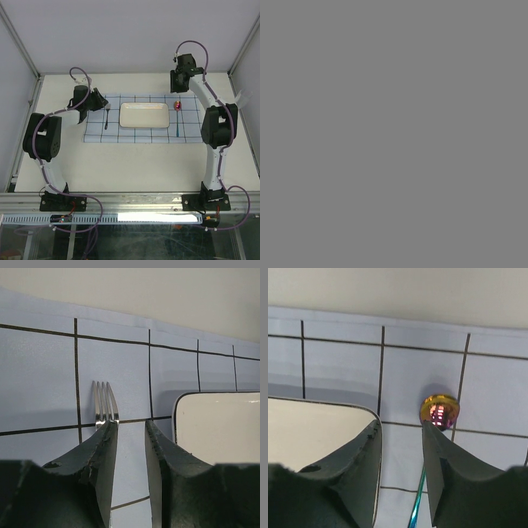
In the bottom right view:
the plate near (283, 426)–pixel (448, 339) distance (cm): 19.9
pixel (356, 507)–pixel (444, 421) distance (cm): 16.4
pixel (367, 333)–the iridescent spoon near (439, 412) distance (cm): 10.6
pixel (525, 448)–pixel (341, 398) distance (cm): 20.7
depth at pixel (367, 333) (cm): 23.3
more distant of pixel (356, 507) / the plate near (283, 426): plate near (283, 426)
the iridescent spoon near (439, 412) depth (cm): 22.4
